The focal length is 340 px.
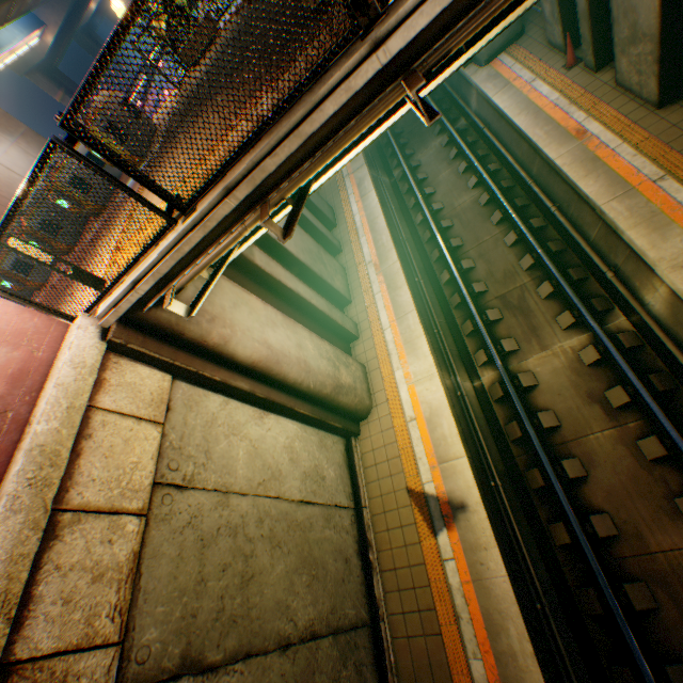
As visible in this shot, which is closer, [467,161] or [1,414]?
[1,414]

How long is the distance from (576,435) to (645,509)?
1.50m

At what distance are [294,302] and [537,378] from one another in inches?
236

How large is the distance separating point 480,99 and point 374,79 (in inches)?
463

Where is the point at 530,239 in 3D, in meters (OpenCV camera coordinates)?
(4.95, -2.66, 8.92)

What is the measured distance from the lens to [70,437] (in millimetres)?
3844

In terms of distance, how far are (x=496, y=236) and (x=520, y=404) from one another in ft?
17.1

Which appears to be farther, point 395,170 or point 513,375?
point 395,170

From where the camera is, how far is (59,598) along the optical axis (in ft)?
10.9

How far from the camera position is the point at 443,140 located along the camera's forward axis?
13.2 m

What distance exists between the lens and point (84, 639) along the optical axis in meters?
3.33

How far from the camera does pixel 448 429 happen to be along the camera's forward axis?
24.1 feet

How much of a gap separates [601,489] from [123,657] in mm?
7652

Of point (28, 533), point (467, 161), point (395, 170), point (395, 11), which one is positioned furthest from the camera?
point (395, 170)

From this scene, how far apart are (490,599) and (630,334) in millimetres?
5778

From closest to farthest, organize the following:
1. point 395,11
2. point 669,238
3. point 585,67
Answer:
point 395,11 < point 669,238 < point 585,67

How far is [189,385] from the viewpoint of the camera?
5.64 metres

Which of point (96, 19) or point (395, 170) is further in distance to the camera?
point (96, 19)

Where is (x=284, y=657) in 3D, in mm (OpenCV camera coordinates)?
(-807, 4470, 4824)

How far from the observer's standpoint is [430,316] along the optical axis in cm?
963

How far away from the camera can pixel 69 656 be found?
3.20 metres

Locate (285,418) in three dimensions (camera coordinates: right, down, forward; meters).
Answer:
(-1.17, 1.62, 7.13)

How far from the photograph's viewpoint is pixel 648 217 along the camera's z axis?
662cm
